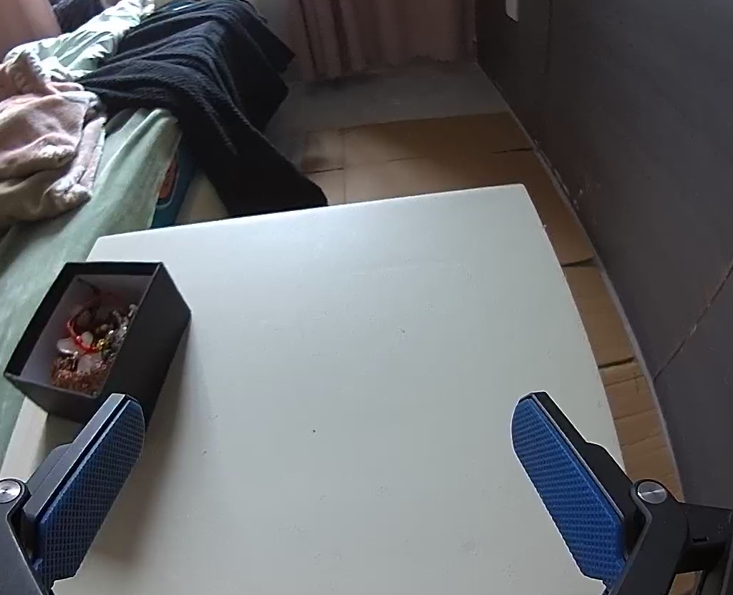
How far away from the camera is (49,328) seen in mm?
274

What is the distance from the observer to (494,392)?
257mm

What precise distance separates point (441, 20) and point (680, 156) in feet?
3.766

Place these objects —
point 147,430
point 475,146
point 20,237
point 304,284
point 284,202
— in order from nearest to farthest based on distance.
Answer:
1. point 147,430
2. point 304,284
3. point 20,237
4. point 284,202
5. point 475,146

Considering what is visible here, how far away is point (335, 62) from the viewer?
4.702ft

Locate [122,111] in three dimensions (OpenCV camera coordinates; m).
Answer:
(-0.407, -0.311, 0.613)

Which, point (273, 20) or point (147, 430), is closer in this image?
point (147, 430)

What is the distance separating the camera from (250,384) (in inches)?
11.09

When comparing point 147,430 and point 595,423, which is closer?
point 595,423

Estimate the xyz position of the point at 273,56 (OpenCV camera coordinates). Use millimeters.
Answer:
(-253, -679, 1094)

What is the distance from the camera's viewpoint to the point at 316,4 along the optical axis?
124.7 centimetres

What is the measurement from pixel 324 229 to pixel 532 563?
0.964 ft

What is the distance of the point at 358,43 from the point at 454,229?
1.354 meters

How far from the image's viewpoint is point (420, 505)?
0.220 meters

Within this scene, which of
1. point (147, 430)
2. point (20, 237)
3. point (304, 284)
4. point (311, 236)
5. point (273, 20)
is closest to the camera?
point (147, 430)

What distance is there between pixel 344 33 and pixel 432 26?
323 mm

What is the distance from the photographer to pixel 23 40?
1174 mm

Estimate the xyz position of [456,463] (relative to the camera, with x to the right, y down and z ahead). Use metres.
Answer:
(0.052, 0.093, 0.233)

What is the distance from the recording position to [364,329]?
0.986 feet

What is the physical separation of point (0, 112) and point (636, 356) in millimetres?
1154

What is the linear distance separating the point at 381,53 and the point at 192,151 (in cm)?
104.2

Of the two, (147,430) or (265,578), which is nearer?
(265,578)

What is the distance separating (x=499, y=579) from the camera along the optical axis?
0.607 ft
